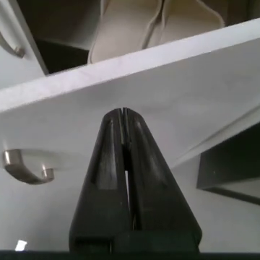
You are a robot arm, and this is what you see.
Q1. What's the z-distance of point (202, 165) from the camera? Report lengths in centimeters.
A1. It's 93.0 centimeters away.

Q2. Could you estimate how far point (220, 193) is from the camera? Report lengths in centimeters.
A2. Its depth is about 92.9 centimeters.

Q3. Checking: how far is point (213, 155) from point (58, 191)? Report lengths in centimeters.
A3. It comes to 56.6 centimeters.

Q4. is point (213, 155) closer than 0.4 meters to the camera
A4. No

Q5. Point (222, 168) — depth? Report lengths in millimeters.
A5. Maybe 745 millimeters.

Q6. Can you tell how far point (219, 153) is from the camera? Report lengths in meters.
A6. It's 0.800 meters away.

